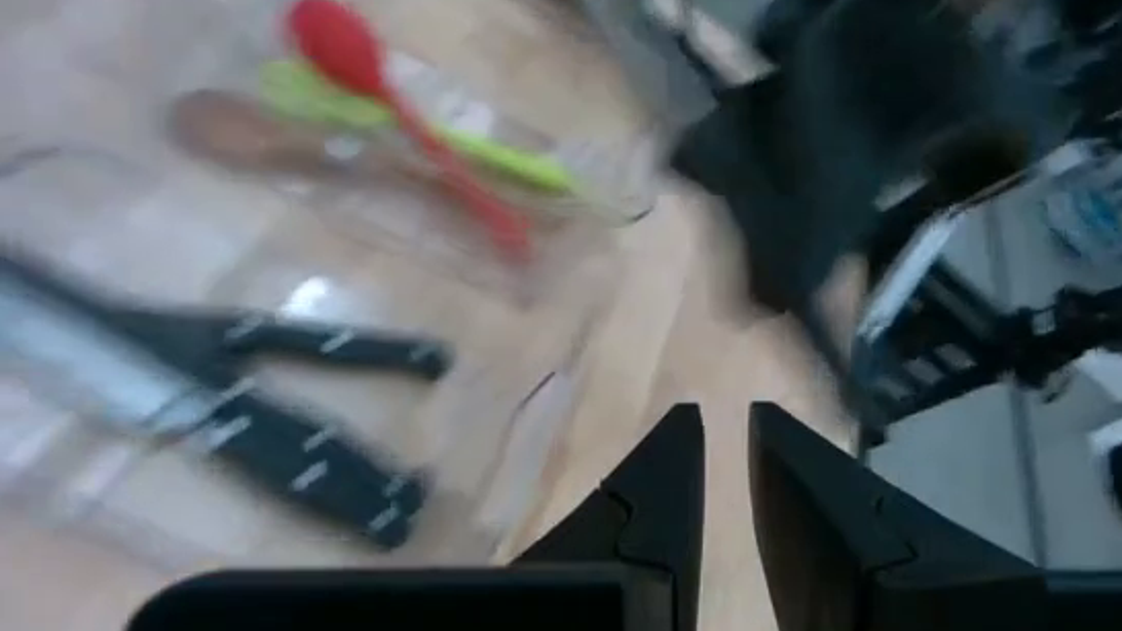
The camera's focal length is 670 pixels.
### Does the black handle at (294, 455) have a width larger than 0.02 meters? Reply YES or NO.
YES.

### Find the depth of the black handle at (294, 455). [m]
The depth is 0.280 meters.

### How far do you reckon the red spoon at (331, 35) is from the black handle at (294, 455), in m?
0.245 meters or so.

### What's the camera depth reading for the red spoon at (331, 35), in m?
About 0.383 meters.

